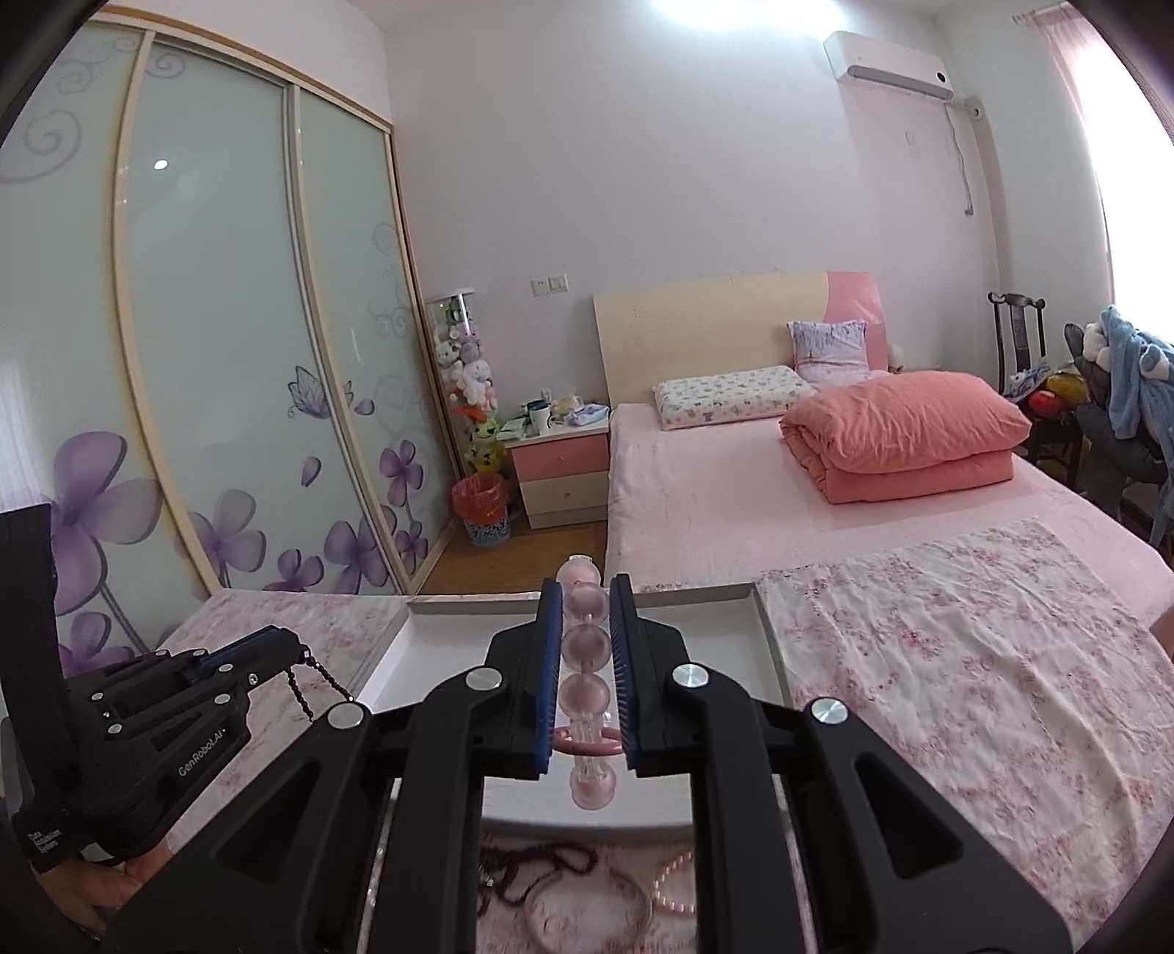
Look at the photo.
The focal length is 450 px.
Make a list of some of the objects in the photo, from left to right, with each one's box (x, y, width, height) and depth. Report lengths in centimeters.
white tray: [356, 584, 433, 250], 34.1 cm
trash bin: [451, 473, 59, 74], 199.3 cm
pink nightstand: [503, 415, 107, 113], 203.8 cm
pink bed: [606, 404, 568, 246], 117.6 cm
white patterned pillow: [655, 365, 162, 65], 170.4 cm
pink folded quilt: [780, 371, 250, 132], 90.7 cm
white patterned pillow: [788, 320, 84, 69], 185.5 cm

